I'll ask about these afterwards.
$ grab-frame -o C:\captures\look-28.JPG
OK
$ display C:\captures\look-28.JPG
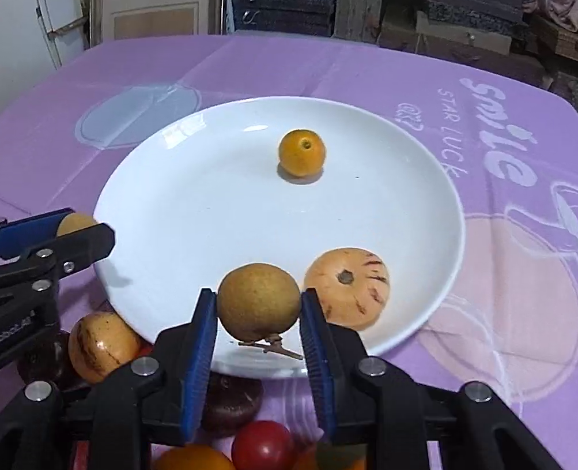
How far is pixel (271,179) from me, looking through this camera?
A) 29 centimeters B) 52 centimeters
A) 29 centimeters
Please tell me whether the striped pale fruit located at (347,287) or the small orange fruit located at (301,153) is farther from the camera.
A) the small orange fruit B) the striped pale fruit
A) the small orange fruit
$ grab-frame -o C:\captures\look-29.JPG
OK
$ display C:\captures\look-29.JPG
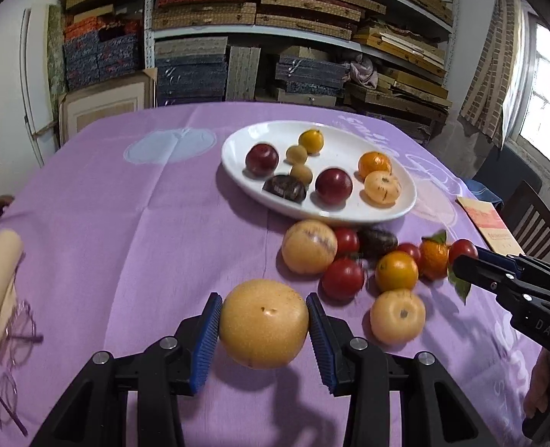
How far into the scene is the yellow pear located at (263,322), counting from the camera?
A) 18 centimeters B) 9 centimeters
B) 9 centimeters
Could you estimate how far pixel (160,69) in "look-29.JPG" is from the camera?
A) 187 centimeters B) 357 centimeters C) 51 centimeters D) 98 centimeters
D) 98 centimeters
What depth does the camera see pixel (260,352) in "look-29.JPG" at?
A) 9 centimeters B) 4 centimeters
A) 9 centimeters
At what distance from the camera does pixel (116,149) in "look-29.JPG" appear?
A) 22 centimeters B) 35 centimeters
B) 35 centimeters
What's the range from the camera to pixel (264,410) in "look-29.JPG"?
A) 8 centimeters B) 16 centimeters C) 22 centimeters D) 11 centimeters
D) 11 centimeters
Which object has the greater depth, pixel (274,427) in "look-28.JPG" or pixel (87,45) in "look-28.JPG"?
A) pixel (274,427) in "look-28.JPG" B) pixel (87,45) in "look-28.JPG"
B) pixel (87,45) in "look-28.JPG"
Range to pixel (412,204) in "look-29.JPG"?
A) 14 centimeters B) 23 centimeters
B) 23 centimeters
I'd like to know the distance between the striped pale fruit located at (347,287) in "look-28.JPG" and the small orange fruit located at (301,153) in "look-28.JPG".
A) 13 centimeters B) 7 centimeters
A) 13 centimeters
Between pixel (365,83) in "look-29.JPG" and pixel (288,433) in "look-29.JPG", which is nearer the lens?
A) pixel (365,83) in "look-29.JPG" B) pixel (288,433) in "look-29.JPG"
B) pixel (288,433) in "look-29.JPG"
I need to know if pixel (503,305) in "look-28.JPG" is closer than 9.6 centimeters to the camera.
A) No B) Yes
A) No
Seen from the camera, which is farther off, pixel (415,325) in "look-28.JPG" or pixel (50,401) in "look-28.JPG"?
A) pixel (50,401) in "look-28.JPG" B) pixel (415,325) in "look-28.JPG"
B) pixel (415,325) in "look-28.JPG"
